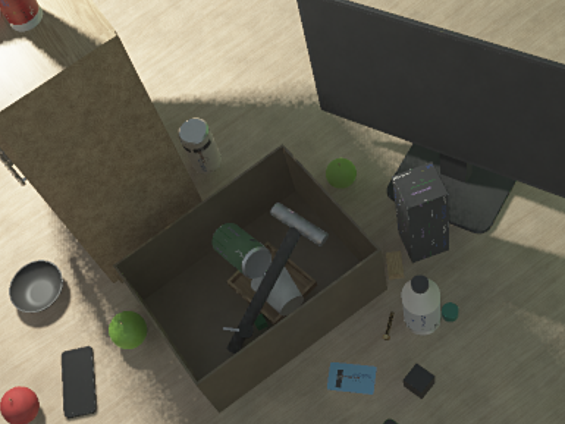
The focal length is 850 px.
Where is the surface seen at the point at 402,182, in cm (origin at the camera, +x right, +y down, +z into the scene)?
(20.9, -5.0, 151.6)

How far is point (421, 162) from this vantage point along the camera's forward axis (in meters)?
1.77

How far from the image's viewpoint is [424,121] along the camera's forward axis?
1597 millimetres

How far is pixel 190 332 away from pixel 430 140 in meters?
0.59

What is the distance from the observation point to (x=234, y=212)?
5.610 feet

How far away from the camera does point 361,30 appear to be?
4.800 ft

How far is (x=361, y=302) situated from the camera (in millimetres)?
1629

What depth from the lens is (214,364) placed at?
1.64m

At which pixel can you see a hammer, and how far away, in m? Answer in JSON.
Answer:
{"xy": [278, 264], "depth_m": 1.564}

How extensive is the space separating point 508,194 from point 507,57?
0.43m

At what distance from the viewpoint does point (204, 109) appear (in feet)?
6.39

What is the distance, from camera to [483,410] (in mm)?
1516

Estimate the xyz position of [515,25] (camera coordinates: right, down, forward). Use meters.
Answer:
(0.499, -0.399, 1.907)

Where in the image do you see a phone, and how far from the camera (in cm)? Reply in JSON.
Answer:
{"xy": [78, 382], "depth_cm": 166.2}
